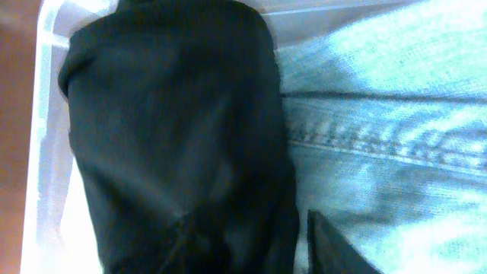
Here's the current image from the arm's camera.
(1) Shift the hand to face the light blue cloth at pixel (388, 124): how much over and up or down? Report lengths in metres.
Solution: right 0.055 meters / up 0.037 meters
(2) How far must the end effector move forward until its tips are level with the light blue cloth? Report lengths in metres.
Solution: 0.013 meters
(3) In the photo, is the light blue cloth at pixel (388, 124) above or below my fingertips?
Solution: above
